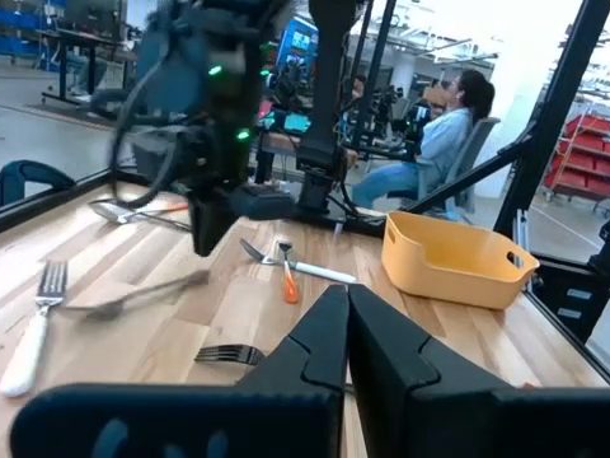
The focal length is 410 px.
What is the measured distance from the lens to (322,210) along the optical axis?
2.493ft

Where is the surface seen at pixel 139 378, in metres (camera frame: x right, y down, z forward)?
(-0.129, 0.116, 0.321)

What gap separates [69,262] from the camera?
0.46 meters

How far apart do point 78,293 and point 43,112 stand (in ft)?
18.26

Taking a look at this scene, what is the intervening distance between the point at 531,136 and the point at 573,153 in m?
4.79

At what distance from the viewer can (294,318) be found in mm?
450

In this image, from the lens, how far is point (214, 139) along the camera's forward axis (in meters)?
0.35

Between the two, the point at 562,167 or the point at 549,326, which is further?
the point at 562,167

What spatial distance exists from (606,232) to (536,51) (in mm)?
3705

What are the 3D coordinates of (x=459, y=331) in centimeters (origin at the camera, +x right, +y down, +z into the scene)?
(19.1, 12.6, 50.3)

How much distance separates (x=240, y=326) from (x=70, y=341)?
15.0 centimetres

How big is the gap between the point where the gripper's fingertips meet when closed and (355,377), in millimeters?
24

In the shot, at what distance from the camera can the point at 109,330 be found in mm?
368

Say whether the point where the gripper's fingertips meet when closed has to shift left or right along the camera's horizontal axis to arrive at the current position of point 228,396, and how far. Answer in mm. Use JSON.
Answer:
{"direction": "left", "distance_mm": 19}

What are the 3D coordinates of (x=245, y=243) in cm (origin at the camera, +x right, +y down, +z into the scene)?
(-8.5, 2.1, 60.2)

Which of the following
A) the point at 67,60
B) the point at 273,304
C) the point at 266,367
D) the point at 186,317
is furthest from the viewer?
the point at 67,60

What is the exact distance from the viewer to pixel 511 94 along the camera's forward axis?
386.2 centimetres

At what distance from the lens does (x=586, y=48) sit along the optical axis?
64.6 centimetres

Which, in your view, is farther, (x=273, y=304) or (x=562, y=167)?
(x=562, y=167)

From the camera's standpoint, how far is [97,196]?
0.66 metres

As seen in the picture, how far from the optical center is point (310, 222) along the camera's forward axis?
75.3 cm

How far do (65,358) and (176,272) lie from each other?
17.5 centimetres

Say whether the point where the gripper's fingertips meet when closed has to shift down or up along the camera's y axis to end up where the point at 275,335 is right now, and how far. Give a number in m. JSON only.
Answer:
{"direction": "down", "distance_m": 0.087}

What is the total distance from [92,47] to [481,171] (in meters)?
5.59

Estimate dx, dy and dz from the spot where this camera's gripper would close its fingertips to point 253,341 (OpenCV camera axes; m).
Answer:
(-0.062, 0.088, 0.288)

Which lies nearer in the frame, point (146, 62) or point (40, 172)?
point (146, 62)

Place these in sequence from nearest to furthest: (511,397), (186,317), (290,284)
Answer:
(511,397), (186,317), (290,284)
